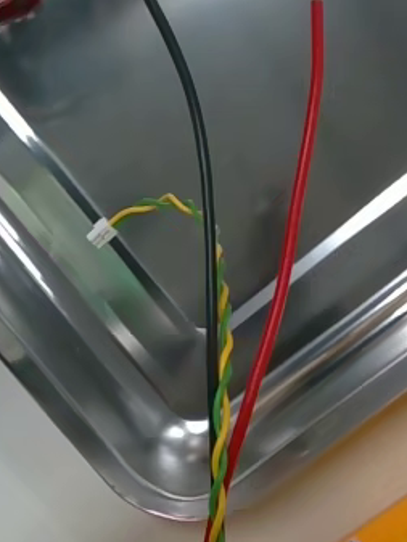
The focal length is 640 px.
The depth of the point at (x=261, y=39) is 24.1 centimetres.
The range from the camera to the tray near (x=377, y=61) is 23.7 centimetres.
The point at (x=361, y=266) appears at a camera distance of 24.4 centimetres.
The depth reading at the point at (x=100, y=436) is 23.0 centimetres.
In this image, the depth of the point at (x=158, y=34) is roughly 24.4 centimetres.
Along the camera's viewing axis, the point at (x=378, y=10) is 23.6 centimetres out.
